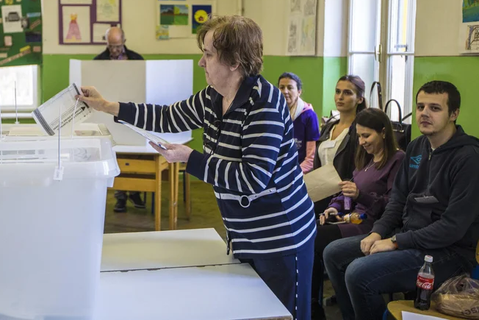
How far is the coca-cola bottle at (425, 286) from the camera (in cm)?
219.9
